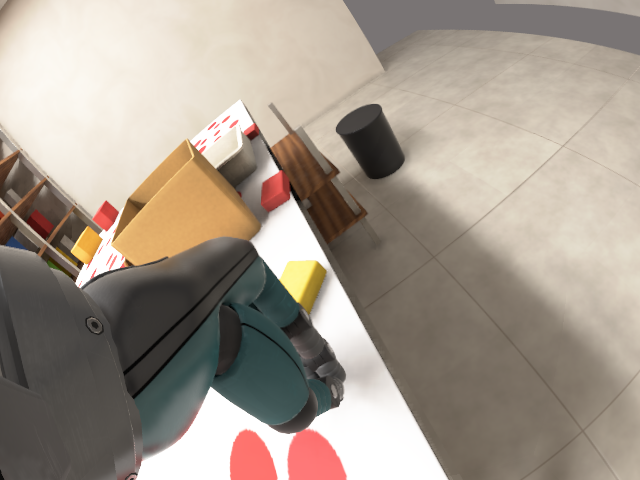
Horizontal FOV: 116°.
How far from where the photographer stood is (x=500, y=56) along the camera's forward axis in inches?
70.65

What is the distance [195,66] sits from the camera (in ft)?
7.195

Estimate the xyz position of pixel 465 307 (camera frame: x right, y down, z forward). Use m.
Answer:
(0.472, 0.219, 0.938)

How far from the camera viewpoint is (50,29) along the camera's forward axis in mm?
1525

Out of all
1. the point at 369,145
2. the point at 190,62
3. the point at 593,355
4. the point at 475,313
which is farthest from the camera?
the point at 190,62

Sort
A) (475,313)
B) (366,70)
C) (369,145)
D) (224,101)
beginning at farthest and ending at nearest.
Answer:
(366,70)
(224,101)
(369,145)
(475,313)

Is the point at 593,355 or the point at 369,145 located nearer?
the point at 593,355

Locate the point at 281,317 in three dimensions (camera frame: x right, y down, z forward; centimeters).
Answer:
(-1.9, 3.7, 14.9)

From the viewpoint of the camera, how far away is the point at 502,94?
151.1 centimetres

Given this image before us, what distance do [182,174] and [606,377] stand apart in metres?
1.025

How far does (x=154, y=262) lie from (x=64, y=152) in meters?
3.149

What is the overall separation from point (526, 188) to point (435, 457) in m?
1.246

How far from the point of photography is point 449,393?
0.791 m

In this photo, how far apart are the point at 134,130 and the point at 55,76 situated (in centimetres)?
95.1

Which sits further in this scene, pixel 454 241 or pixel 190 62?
pixel 190 62

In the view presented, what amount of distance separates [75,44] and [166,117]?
3.665 feet

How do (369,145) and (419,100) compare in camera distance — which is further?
(419,100)

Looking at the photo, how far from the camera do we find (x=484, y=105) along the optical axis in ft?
5.051

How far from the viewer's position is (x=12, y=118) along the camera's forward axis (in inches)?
68.85

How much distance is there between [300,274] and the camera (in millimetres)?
254

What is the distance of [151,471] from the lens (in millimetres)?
215

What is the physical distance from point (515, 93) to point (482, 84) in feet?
0.962

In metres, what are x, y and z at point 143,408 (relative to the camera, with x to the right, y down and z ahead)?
(-0.034, 0.033, 0.049)
